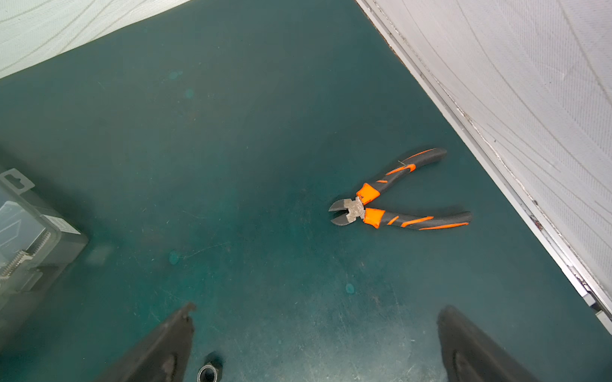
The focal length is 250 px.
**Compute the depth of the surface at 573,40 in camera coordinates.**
approx. 21.3 centimetres

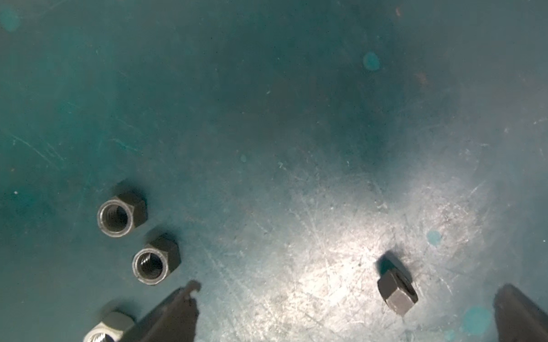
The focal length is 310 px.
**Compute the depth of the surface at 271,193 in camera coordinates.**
approx. 19.0 centimetres

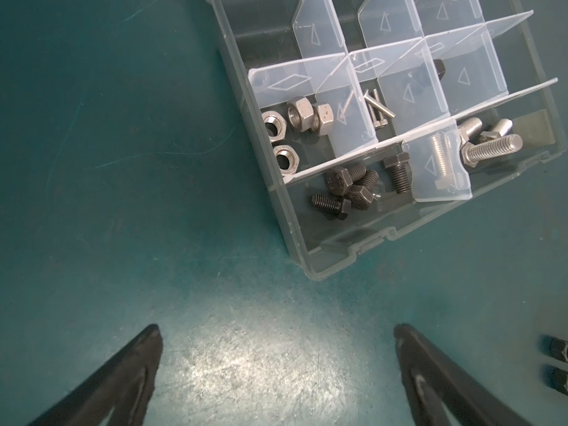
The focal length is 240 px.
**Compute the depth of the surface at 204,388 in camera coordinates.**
approx. 17.8 centimetres

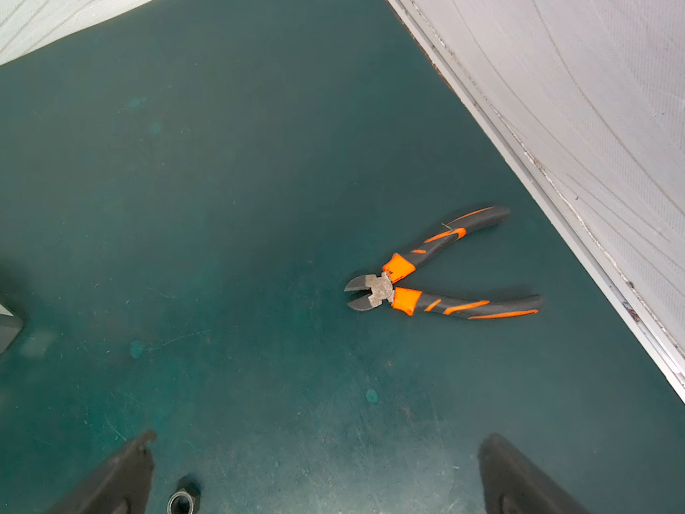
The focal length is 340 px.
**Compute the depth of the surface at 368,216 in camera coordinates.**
approx. 32.6 centimetres

